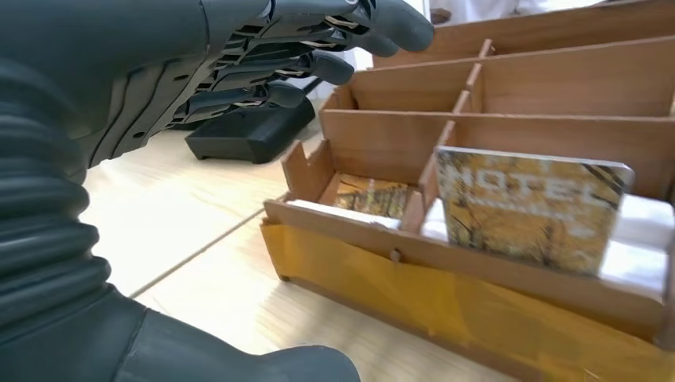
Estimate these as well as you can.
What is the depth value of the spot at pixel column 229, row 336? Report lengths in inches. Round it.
It's 9 inches away.
